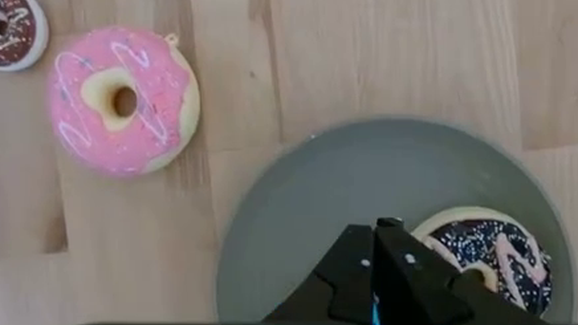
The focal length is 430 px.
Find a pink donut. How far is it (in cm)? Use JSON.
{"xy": [122, 85], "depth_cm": 23.9}
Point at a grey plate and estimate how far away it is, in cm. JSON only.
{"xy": [397, 167], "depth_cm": 24.7}
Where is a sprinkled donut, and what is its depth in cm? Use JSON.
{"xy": [1, 21], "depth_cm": 24.5}
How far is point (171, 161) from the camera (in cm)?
25.6
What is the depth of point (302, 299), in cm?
6.6
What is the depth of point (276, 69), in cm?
25.1
